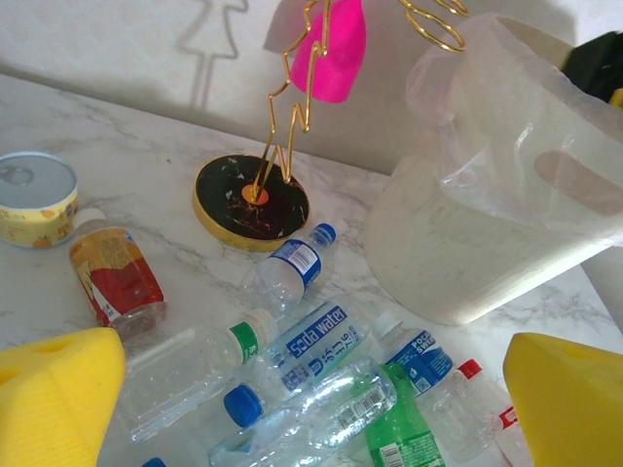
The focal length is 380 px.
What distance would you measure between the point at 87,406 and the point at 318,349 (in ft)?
0.95

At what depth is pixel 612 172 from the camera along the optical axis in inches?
11.40

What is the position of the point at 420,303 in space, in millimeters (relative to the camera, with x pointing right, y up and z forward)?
(140, -91, 485)

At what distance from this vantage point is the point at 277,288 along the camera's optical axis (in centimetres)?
38.8

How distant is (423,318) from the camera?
503mm

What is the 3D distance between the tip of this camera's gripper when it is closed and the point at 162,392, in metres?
0.24

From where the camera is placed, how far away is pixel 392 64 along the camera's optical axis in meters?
0.54

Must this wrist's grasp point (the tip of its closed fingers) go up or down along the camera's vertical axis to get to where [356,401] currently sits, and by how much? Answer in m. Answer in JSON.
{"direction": "down", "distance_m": 0.109}

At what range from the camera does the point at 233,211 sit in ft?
1.54

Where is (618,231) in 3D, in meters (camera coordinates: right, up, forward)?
(0.270, 0.001, 0.331)

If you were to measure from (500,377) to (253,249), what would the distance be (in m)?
0.36

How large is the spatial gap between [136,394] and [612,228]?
1.351ft

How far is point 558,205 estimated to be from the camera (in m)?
0.32

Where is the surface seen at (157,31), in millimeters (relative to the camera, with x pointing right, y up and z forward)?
(-198, 259, 488)

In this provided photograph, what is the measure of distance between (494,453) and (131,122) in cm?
61.6

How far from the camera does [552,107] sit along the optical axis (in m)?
0.29

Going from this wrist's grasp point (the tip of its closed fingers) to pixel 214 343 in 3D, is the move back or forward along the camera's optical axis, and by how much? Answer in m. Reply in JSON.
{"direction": "forward", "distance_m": 0.232}

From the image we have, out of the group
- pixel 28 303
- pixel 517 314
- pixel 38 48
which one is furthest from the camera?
pixel 517 314

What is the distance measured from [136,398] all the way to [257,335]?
0.12 m

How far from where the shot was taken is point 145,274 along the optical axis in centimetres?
34.1

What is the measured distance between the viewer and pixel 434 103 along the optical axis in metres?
0.36

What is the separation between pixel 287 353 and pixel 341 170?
0.37 m

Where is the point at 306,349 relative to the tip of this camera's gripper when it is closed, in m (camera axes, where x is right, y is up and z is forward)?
(-0.005, -0.080, 0.258)

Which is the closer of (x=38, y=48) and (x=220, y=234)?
(x=220, y=234)

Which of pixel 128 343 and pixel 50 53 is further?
pixel 50 53

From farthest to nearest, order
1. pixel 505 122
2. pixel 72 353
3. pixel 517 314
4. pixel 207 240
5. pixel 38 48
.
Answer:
pixel 517 314
pixel 38 48
pixel 207 240
pixel 505 122
pixel 72 353

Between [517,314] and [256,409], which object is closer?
[256,409]
